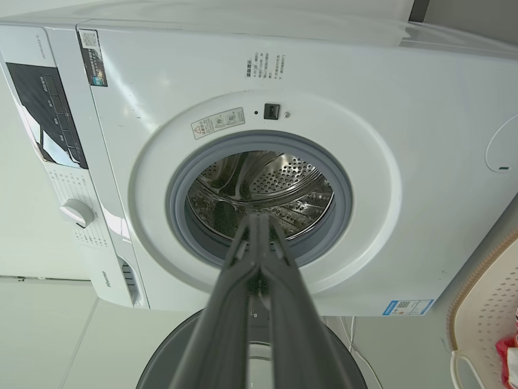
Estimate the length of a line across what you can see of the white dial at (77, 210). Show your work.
True size ≈ 5.3 cm
Opposite edges: (66, 202), (91, 221)
Size in pixels = sqrt((91 - 66)^2 + (221 - 202)^2) = 31 px
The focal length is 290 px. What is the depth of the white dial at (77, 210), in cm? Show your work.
Depth = focal length * true size / size in pixels = 290 * 5.3 / 31 = 49.6 cm
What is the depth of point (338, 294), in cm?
67.4
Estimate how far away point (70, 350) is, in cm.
137.5
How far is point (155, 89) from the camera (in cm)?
37.8
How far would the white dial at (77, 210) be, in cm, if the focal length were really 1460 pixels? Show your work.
Depth = focal length * true size / size in pixels = 1460 * 5.3 / 31 = 249.6 cm
